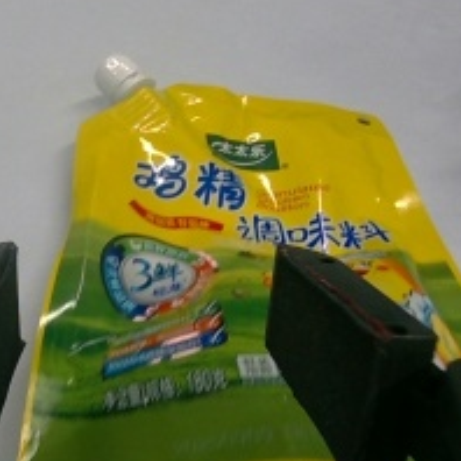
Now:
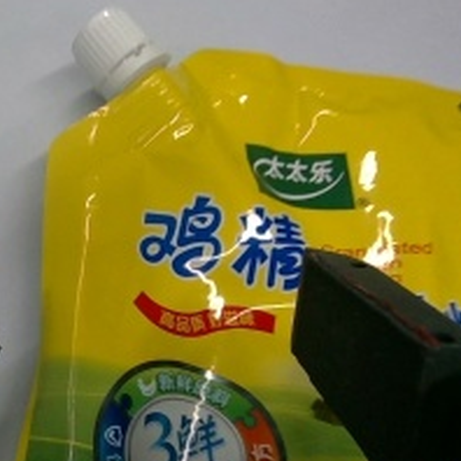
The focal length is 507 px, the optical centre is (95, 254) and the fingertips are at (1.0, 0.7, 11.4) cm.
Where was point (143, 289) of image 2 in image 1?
[134, 198]
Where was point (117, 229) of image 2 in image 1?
[118, 168]
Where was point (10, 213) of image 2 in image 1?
[51, 169]
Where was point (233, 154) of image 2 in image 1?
[197, 138]
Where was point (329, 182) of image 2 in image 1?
[263, 156]
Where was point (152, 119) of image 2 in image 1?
[143, 115]
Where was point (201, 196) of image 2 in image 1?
[173, 155]
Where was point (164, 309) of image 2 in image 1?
[148, 211]
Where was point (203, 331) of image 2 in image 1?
[173, 227]
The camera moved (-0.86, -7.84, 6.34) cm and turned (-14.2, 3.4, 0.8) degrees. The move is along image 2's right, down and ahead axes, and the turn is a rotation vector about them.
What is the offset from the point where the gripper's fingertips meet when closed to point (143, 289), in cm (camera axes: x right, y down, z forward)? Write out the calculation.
In image 1: (134, 198)
Lens distortion: small
With the camera's turn undone = (134, 198) rotated by (14.2, -3.4, -0.8) degrees = (103, 64)
Shift in y = 64 - 289 = -225 px
Pixels from centre = 64 - 254 = -190 px
Depth = (focal length × move down - pixels from centre × move ahead) / shift = (507 × (-7.84) - (-190) × 6.34) / (-225) = (-3974.88 - (-1204.6)) / (-225) = -2770.28 / (-225) = 12.3 cm
Right of the camera = (x - centre x) × depth / focal length = (143 - 95) × 12.3 / 507 = 1.2 cm
Down from the camera = (y - centre y) × depth / focal length = (289 - 254) × 12.3 / 507 = 0.8 cm
Offset = (right, down, depth) - fingertips = (1.2, 0.8, 12.3) - (1.0, 0.7, 11.4) = (0.2, 0.1, 0.9) cm
Between the fingers? maybe
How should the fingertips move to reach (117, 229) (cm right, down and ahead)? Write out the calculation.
In image 1: (118, 168)
Lens distortion: small
With the camera's turn undone = (118, 168) rotated by (14.2, -3.4, -0.8) degrees = (86, 30)
Shift in y = 30 - 229 = -199 px
Pixels from centre = 30 - 254 = -224 px
Depth = (focal length × move down - pixels from centre × move ahead) / shift = (507 × (-7.84) - (-224) × 6.34) / (-199) = (-3974.88 - (-1420.16)) / (-199) = -2554.72 / (-199) = 12.8 cm
Right of the camera = (x - centre x) × depth / focal length = (117 - 95) × 12.8 / 507 = 0.6 cm
Down from the camera = (y - centre y) × depth / focal length = (229 - 254) × 12.8 / 507 = -0.6 cm
Offset = (right, down, depth) - fingertips = (0.6, -0.6, 12.8) - (1.0, 0.7, 11.4) = (-0.4, -1.3, 1.4) cm
Between the fingers? no
